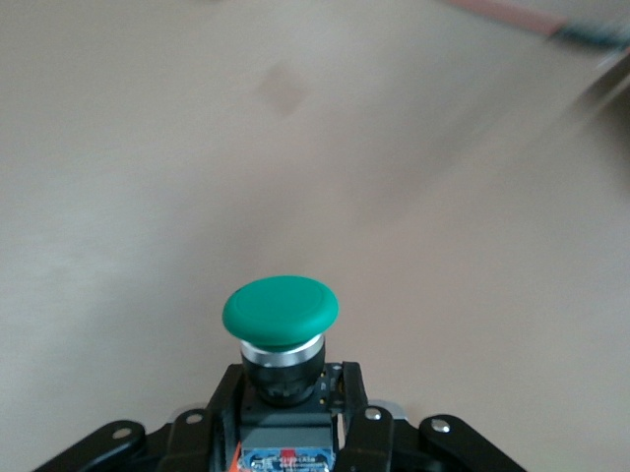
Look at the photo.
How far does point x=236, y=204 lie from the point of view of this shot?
About 0.289 metres.
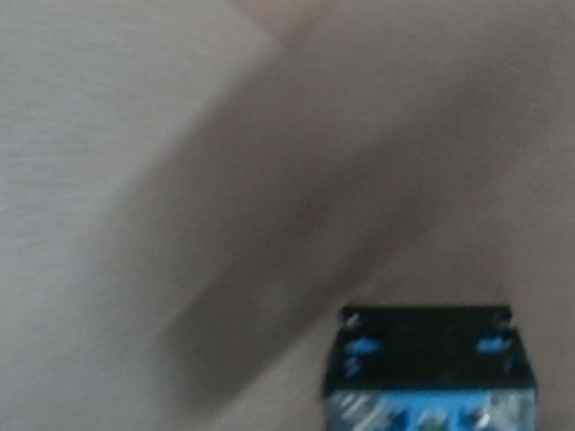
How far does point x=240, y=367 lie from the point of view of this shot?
About 0.169 metres.
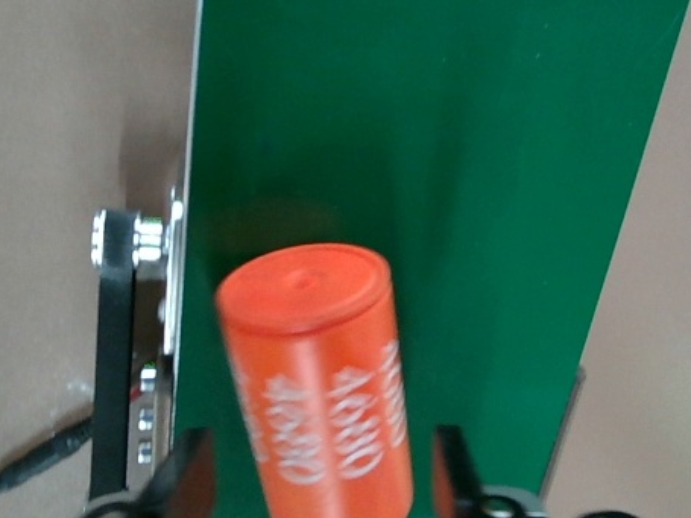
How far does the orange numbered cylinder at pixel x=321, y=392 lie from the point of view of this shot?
About 0.147 metres.
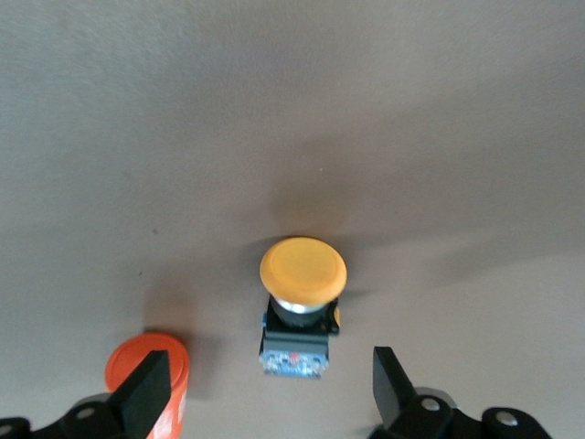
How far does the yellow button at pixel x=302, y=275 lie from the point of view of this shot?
About 0.154 metres.
